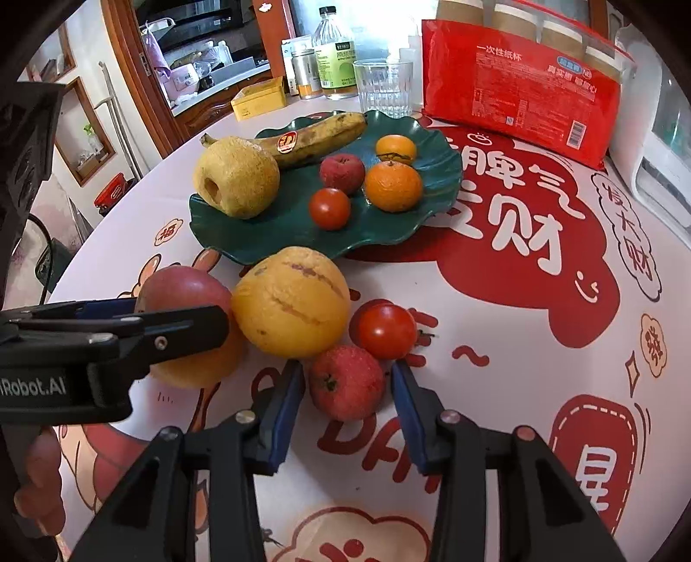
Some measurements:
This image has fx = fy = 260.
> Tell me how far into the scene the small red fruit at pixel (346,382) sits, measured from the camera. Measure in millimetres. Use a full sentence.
In this image, the depth of the small red fruit at pixel (346,382) is roughly 100 millimetres.
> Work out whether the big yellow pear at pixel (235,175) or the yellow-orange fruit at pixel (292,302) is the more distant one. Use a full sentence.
Between the big yellow pear at pixel (235,175) and the yellow-orange fruit at pixel (292,302), the greater distance from the camera belongs to the big yellow pear.
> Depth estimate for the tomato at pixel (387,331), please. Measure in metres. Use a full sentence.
The distance between the lens and the tomato at pixel (387,331) is 0.115 metres.
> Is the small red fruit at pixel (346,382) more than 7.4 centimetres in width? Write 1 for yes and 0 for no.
0
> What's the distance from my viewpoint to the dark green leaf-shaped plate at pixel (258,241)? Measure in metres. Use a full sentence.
Measured from the camera, the dark green leaf-shaped plate at pixel (258,241) is 0.176 metres away.
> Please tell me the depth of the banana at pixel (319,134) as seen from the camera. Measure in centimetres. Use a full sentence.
The banana at pixel (319,134) appears at a camera distance of 19.9 centimetres.
